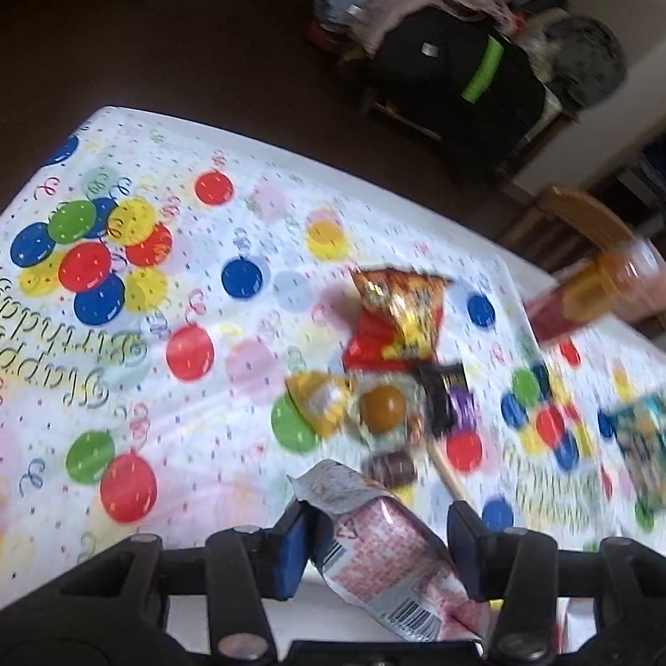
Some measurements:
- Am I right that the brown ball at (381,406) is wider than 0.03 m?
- Yes.
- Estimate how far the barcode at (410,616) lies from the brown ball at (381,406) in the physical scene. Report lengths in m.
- About 0.268 m.
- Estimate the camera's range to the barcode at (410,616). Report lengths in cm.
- About 13.0 cm.
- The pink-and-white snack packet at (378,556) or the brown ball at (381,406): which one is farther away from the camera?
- The brown ball.
